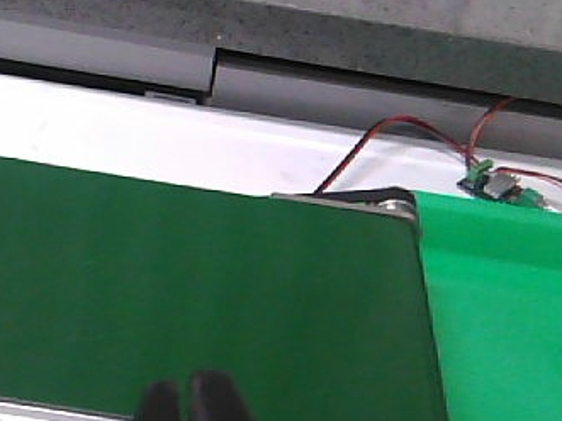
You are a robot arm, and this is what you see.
Operator: Give the depth of pixel (87, 394) relative to the camera.
a. 24.4 inches
b. 12.7 inches
Robot: b
Operator: depth from camera for pixel (350, 124)
a. 24.8 inches
b. 39.6 inches
Robot: a
Operator: Compared with pixel (443, 150), is pixel (330, 377) farther from the camera?
a. Yes
b. No
Robot: b
Operator: How distant is pixel (330, 377) from pixel (500, 306)?
a. 4.0 inches
b. 1.2 inches
c. 2.2 inches
d. 7.4 inches
Robot: d
Operator: Figure out whether pixel (131, 314) or pixel (500, 306) is nearer the camera.
a. pixel (500, 306)
b. pixel (131, 314)
Robot: b
Operator: Estimate the camera's range to pixel (430, 262).
a. 32.0 inches
b. 49.3 inches
c. 20.7 inches
Robot: c
